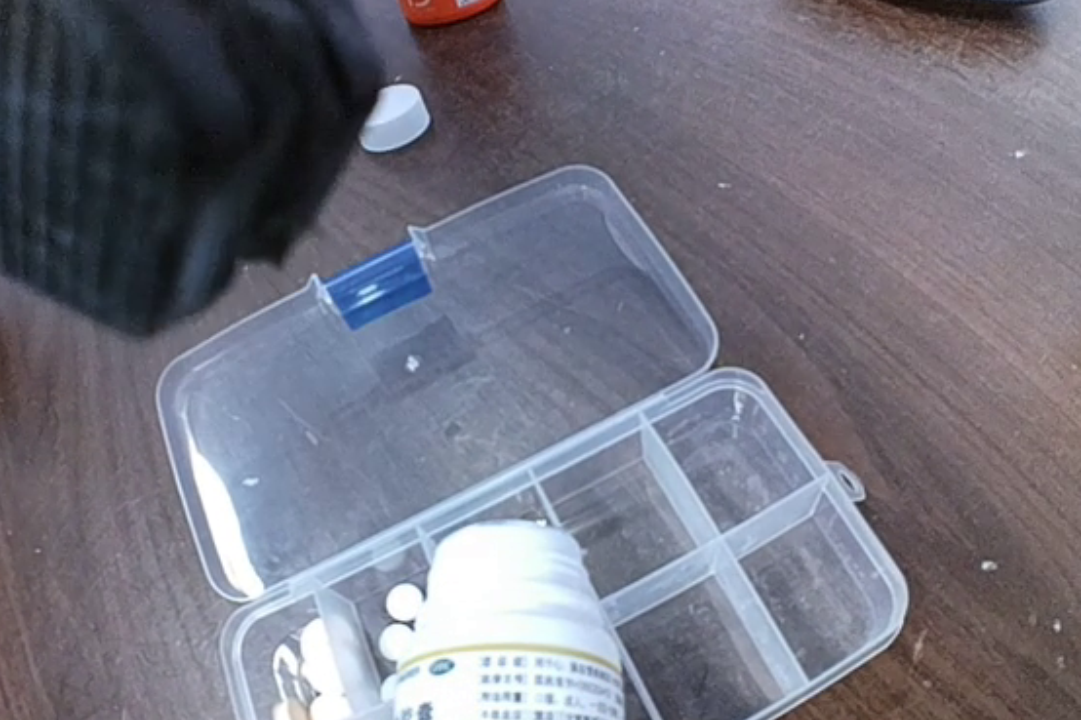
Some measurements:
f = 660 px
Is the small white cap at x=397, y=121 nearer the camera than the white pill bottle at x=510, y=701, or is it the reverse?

The white pill bottle.

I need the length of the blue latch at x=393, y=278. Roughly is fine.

About 26 millimetres.

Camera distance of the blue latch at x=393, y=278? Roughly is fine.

About 166 millimetres.

